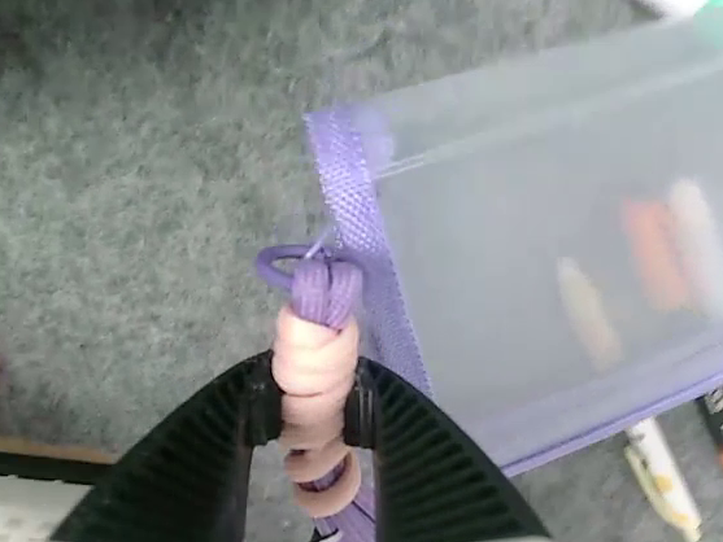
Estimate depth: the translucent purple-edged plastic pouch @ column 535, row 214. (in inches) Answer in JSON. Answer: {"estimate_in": 7.7}
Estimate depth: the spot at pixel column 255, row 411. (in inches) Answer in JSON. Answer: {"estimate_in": 4.4}
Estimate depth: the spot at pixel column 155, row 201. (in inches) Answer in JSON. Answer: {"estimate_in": 7.2}
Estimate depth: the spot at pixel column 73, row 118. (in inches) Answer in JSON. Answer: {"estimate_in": 6.8}
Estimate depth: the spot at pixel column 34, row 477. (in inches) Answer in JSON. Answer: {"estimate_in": 8.1}
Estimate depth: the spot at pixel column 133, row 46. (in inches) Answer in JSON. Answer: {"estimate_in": 6.7}
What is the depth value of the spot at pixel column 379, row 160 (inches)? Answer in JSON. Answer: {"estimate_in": 7.3}
